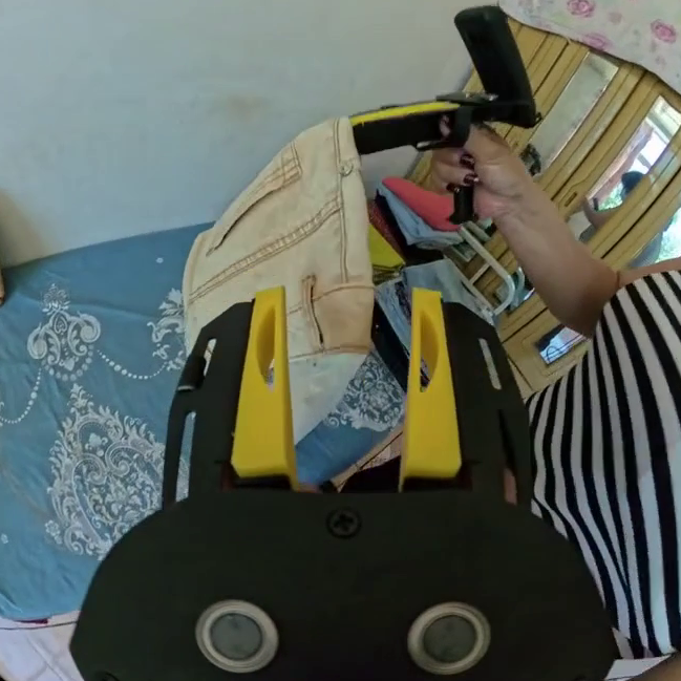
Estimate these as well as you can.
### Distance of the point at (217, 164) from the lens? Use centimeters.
78.2 cm

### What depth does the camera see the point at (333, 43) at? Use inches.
23.0 in

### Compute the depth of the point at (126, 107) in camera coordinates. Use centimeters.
45.6 cm

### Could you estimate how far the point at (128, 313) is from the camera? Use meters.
0.695 m

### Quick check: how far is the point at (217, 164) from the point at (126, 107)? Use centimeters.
35.4 cm

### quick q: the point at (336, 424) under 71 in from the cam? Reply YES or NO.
YES

